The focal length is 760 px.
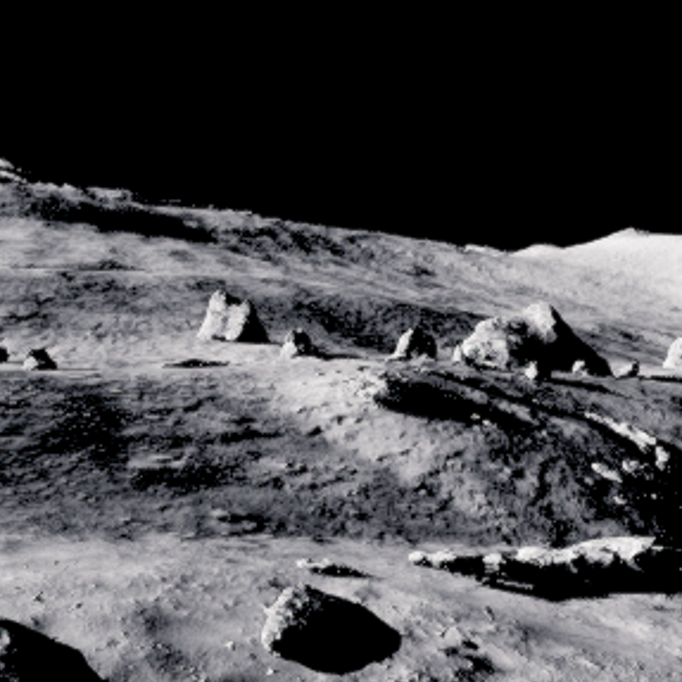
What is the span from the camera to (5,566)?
8631 mm

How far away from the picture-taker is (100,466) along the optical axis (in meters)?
17.2

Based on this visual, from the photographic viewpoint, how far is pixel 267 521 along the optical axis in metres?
15.9

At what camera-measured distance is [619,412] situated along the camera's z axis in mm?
47796

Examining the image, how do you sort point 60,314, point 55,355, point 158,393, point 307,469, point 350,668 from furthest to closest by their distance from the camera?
point 60,314
point 55,355
point 158,393
point 307,469
point 350,668

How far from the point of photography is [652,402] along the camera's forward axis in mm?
54220

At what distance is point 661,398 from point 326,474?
42893 millimetres

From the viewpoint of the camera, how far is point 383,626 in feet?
18.3

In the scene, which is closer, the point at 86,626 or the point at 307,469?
the point at 86,626

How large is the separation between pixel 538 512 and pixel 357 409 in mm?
8341

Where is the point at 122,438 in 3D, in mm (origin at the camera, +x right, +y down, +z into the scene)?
(-5971, 2643, 20416)

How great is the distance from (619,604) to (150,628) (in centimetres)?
655

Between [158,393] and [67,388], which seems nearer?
[67,388]

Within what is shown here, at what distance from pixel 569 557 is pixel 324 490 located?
369 inches

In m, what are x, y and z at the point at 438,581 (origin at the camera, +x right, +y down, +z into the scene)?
(1.33, 3.37, 11.10)

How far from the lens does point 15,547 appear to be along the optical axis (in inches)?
400

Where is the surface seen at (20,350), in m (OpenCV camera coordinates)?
(-25.12, 0.78, 57.68)

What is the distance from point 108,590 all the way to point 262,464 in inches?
516

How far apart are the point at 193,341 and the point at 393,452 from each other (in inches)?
1795

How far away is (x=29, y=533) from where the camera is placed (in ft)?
38.5

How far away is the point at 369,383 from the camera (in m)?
34.8

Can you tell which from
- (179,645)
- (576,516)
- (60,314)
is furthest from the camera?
(60,314)

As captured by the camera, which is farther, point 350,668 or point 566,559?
point 566,559
